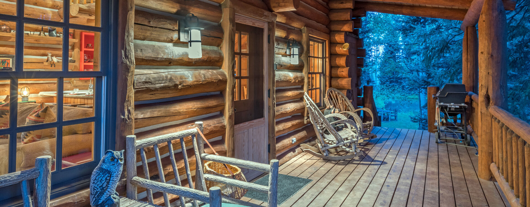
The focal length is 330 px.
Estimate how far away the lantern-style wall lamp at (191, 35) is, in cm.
285.5
